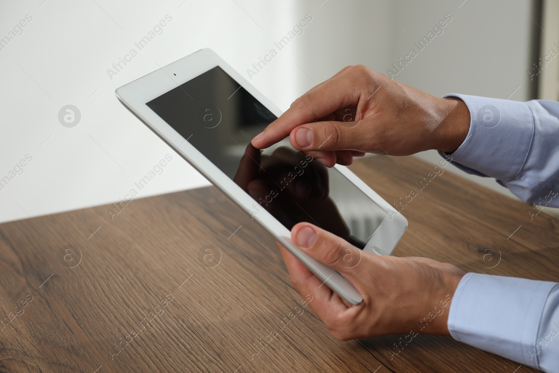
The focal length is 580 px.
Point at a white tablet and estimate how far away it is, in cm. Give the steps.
Position in the image: (255, 174)
Edges: (150, 73), (389, 252)
Span in pixels = √((389 − 150)² + (252 − 73)²) = 299 px
True span ≈ 22.0 cm
Depth = focal length × true span ÷ span in pixels = 580 × 22.0 ÷ 299 = 42.7 cm
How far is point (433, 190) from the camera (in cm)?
56.9
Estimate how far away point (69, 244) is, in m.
0.482
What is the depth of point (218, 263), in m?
0.453
